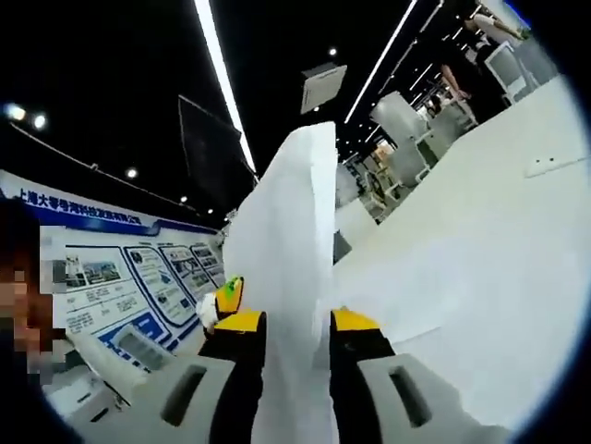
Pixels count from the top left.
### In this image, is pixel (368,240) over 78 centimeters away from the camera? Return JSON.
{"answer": false}

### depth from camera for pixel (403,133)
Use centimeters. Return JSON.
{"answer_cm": 531.7}

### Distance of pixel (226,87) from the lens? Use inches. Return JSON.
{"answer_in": 65.4}

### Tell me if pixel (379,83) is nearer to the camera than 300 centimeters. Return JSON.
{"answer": false}

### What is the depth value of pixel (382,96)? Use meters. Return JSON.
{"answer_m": 5.092}

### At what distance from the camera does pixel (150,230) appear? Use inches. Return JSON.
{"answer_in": 90.3}

